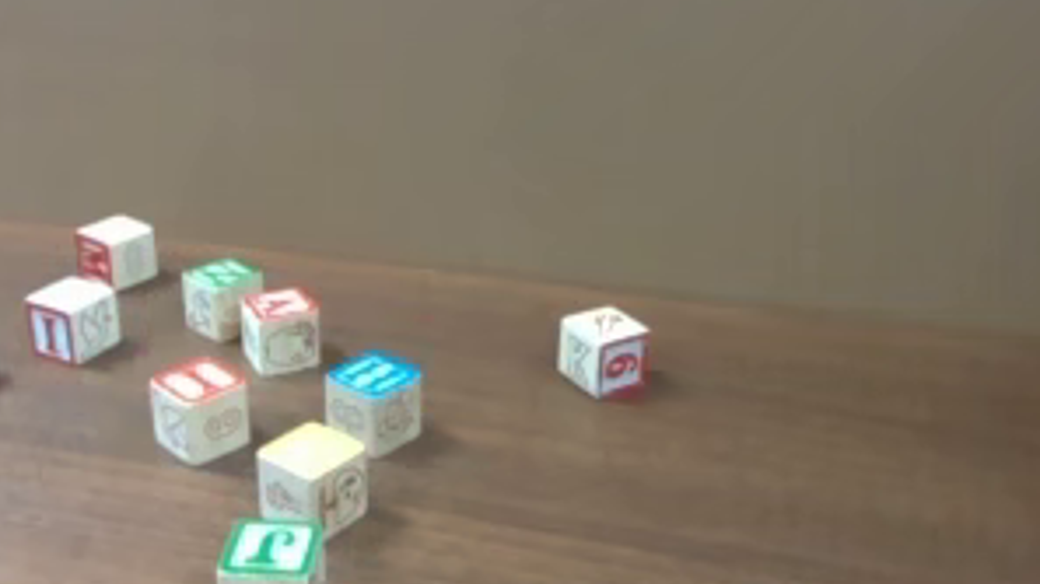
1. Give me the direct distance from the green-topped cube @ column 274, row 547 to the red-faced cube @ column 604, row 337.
205 millimetres
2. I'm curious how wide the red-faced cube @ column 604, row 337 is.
40 millimetres
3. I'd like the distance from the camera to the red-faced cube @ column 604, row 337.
517 millimetres
